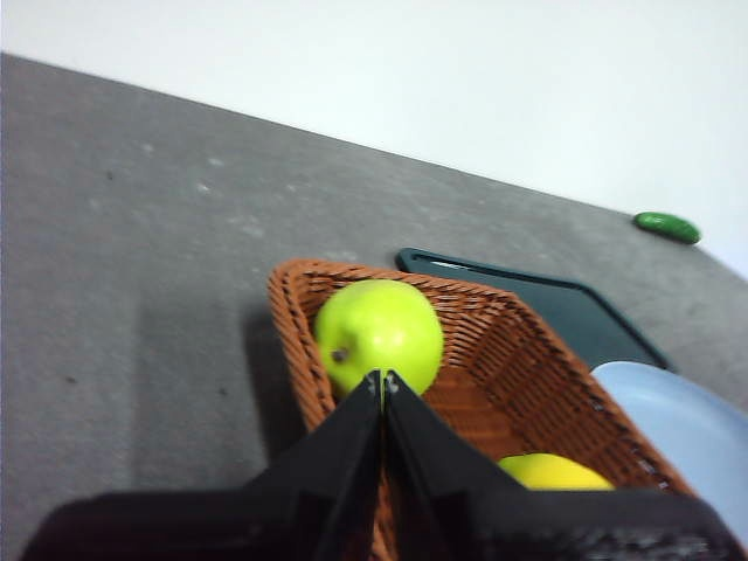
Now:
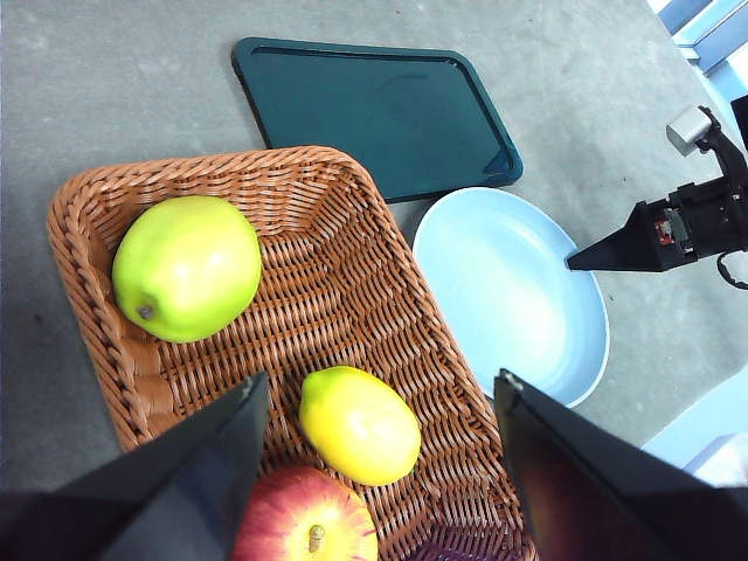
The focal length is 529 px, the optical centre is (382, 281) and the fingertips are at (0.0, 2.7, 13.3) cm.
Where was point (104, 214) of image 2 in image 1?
[305, 296]
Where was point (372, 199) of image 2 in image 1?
[540, 326]
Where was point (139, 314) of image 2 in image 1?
[333, 359]
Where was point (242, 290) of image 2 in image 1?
[431, 355]
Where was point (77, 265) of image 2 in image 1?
[290, 303]
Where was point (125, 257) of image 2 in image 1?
[330, 306]
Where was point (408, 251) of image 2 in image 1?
[589, 372]
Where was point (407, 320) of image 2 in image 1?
[598, 439]
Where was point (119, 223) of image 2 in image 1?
[314, 305]
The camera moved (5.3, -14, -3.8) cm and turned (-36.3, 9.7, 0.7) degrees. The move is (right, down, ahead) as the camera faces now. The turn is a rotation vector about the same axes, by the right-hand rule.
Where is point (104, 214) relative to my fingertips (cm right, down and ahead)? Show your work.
Same point in image 1: (305, 296)
Lens distortion: small
With the camera's turn undone = (305, 296) rotated by (36.3, -9.7, -0.7) degrees = (176, -93)
Shift in y = -93 − 214 = -307 px
Pixels from centre = -93 − 281 = -374 px
Depth = (focal length × move down − pixels from centre × move ahead) / shift = (529 × (-14) − (-374) × (-3.8)) / (-307) = (-7406 − 1421.2) / (-307) = -8827.2 / (-307) = 28.8 cm
Right of the camera = (x − centre x) × depth / focal length = (104 − 382) × 28.8 / 529 = -15.1 cm
Down from the camera = (y − centre y) × depth / focal length = (214 − 281) × 28.8 / 529 = -3.6 cm
Offset = (right, down, depth) − fingertips = (-15.1, -3.6, 28.8) − (0.0, 2.7, 13.3) = (-15.1, -6.3, 15.5) cm
Between the fingers? no
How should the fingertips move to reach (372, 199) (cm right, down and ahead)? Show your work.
Same point in image 1: (540, 326)
Lens distortion: small
With the camera's turn undone = (540, 326) rotated by (36.3, -9.7, -0.7) degrees = (459, -39)
Shift in y = -39 − 199 = -238 px
Pixels from centre = -39 − 281 = -320 px
Depth = (focal length × move down − pixels from centre × move ahead) / shift = (529 × (-14) − (-320) × (-3.8)) / (-238) = (-7406 − 1216) / (-238) = -8622 / (-238) = 36.2 cm
Right of the camera = (x − centre x) × depth / focal length = (372 − 382) × 36.2 / 529 = -0.7 cm
Down from the camera = (y − centre y) × depth / focal length = (199 − 281) × 36.2 / 529 = -5.6 cm
Offset = (right, down, depth) − fingertips = (-0.7, -5.6, 36.2) − (0.0, 2.7, 13.3) = (-0.7, -8.3, 22.9) cm
Between the fingers? no
